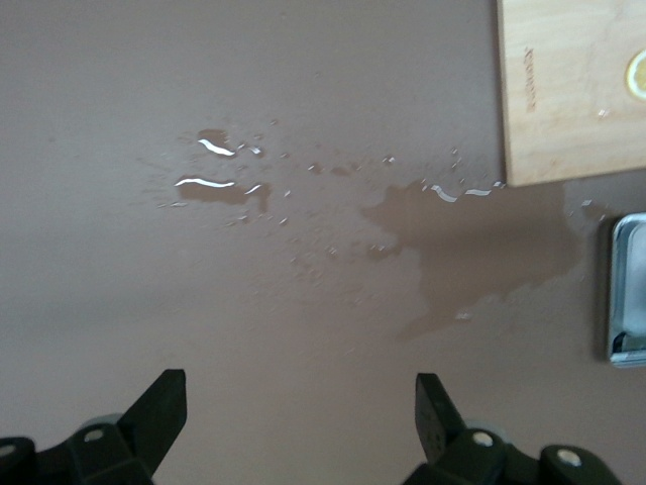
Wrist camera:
**Question:** What is the distance between the camera and the spot at pixel (489,140) (cm)? Leave out the unit.
**Answer:** 47.6

**Question:** does the spot at pixel (367,46) exceed 20 cm in distance from the camera
Reply YES or NO.
**Answer:** YES

**Question:** Range to the spot at pixel (318,303) (cm)? Leave out the unit.
**Answer:** 51.6

**Question:** i need the depth for the spot at pixel (476,33)
I need it in cm. Leave out the unit.
**Answer:** 45.1

